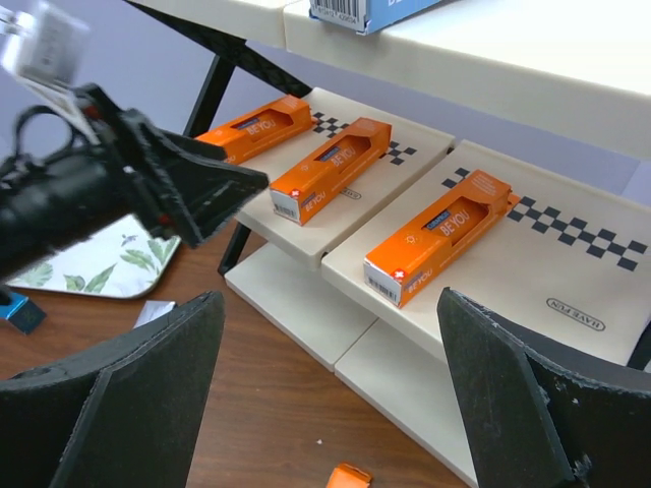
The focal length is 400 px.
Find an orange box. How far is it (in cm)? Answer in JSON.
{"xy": [401, 266], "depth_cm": 29.7}
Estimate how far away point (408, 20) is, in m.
0.18
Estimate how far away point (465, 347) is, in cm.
12.0
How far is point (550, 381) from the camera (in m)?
0.07
